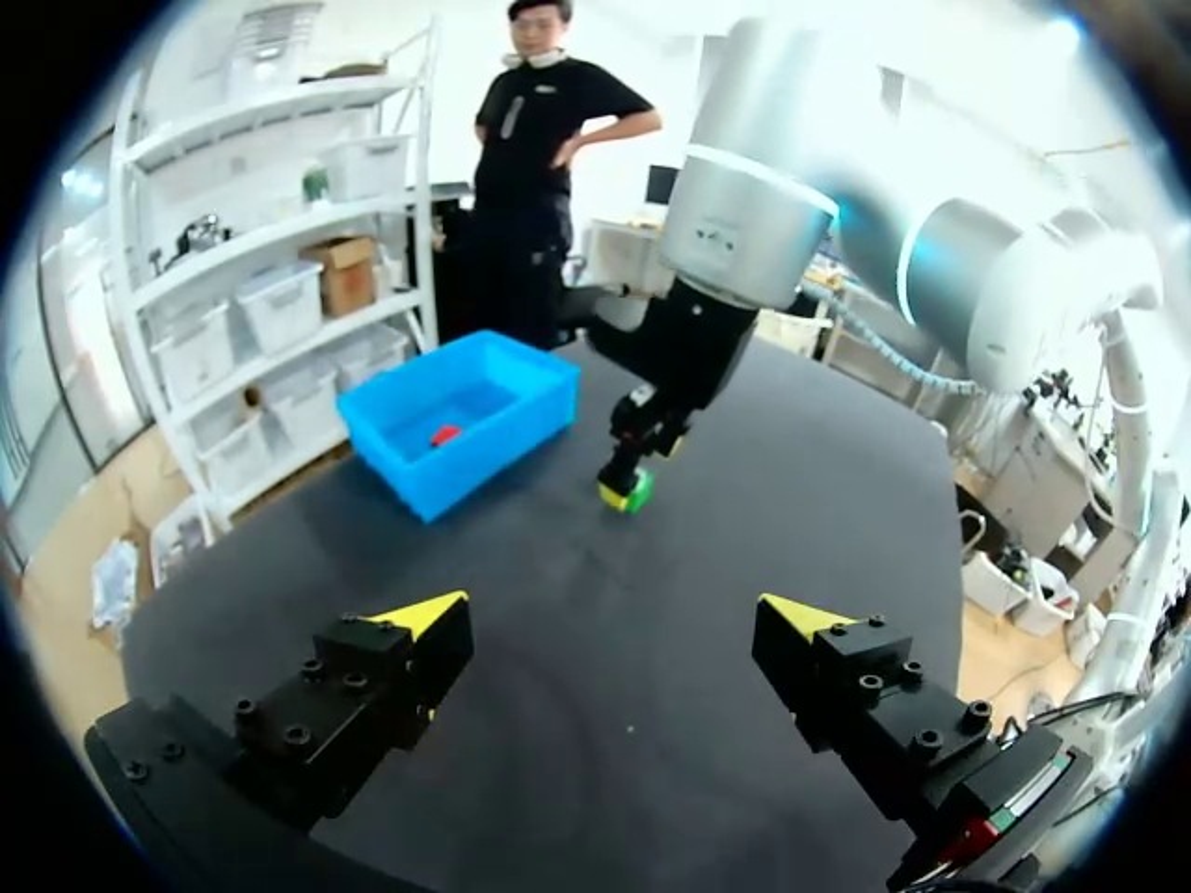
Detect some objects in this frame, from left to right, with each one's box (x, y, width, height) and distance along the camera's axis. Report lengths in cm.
1. white plastic bin: [262, 363, 84, 85]; 106.1 cm
2. brown cardboard box: [301, 238, 75, 80]; 103.4 cm
3. white plastic bin: [331, 324, 80, 67]; 125.0 cm
4. blue plastic bin: [337, 331, 242, 192]; 43.1 cm
5. black computer monitor: [646, 166, 33, 41]; 256.2 cm

